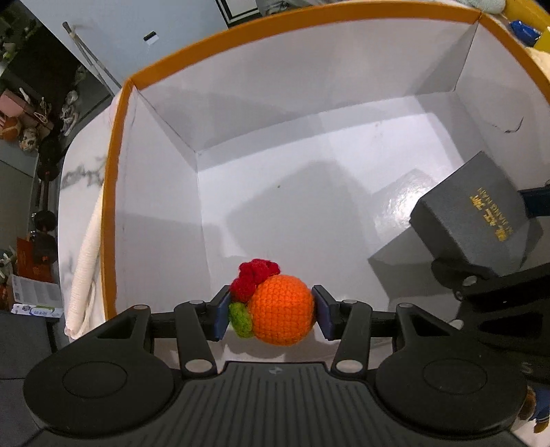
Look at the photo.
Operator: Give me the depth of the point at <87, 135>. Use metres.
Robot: Its depth is about 0.32 metres.
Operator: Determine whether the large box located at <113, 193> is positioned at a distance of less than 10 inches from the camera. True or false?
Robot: true
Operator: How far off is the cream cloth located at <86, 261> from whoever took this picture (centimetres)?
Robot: Roughly 21 centimetres.
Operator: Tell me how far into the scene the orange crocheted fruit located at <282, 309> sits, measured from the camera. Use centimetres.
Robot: The depth is 12 centimetres.
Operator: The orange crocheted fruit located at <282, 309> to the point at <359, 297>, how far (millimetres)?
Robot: Around 86 millimetres.
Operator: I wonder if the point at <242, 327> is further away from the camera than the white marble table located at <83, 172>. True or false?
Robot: false
